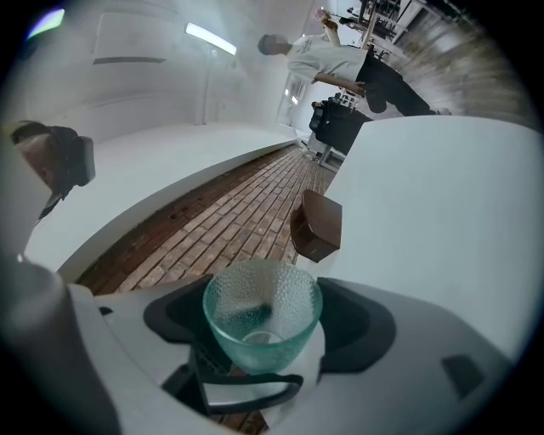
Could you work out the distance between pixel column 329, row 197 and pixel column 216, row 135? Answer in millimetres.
Around 1441 millimetres.
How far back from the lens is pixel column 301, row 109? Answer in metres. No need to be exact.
Close to 3.96 metres.
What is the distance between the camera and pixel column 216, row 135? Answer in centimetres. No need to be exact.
128 centimetres.
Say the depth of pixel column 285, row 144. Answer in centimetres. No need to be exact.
It's about 200 centimetres away.
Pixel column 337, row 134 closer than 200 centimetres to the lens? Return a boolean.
True
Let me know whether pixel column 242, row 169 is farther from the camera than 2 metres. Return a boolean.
False
